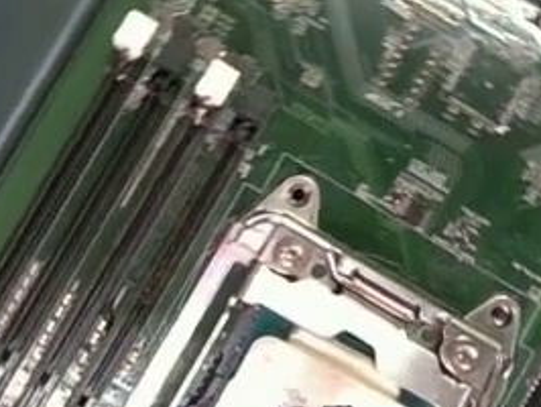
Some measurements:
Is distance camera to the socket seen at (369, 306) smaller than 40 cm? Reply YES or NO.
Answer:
YES.
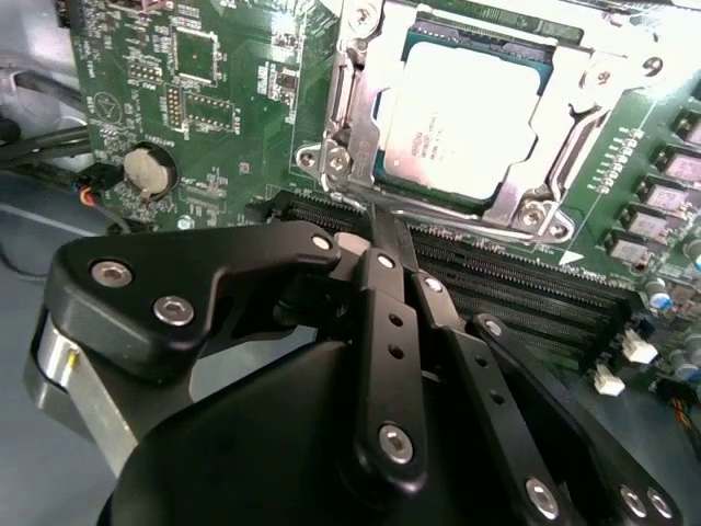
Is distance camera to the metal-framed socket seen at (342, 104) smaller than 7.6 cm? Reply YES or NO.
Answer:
NO.
